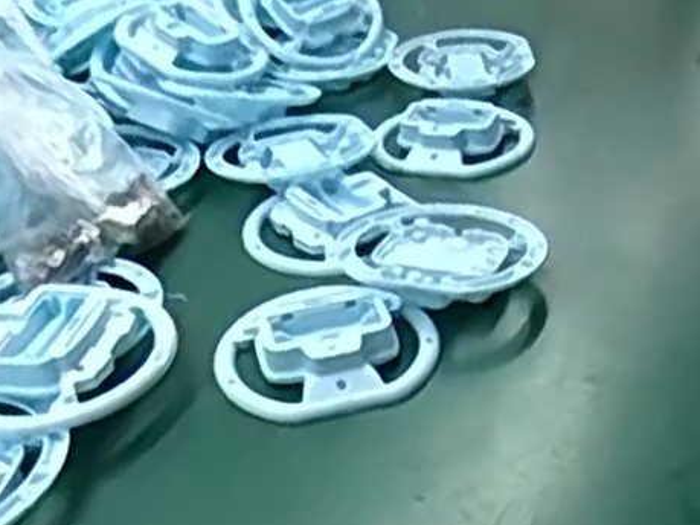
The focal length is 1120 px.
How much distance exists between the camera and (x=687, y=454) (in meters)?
0.447

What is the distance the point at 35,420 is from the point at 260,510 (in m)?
0.106

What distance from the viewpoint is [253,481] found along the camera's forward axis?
47.0 cm

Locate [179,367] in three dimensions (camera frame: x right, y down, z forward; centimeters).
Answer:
(-8.2, 5.0, 54.2)

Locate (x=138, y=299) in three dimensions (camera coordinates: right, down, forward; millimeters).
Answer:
(-105, 19, 564)

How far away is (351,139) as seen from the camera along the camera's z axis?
2.346ft

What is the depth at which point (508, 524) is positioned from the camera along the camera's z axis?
0.432 metres

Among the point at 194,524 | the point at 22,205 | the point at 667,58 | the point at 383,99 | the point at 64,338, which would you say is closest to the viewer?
the point at 194,524

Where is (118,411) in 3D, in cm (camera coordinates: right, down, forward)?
(-10.1, 6.5, 49.8)

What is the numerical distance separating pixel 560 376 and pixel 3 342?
25.4cm

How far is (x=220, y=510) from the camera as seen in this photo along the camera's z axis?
1.503 ft

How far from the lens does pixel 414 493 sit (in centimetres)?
45.0

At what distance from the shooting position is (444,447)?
47.9cm

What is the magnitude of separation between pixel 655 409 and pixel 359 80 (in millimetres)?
435

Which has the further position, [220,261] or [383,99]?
[383,99]

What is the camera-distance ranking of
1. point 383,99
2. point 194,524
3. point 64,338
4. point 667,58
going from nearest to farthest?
point 194,524 → point 64,338 → point 383,99 → point 667,58

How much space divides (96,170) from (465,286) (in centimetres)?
23.0

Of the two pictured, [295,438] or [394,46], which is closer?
[295,438]

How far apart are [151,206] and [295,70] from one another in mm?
221

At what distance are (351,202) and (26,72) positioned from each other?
0.209 metres

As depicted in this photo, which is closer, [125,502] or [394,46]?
[125,502]

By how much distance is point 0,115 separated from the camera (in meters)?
0.627

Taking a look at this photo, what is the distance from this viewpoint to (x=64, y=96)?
687 mm
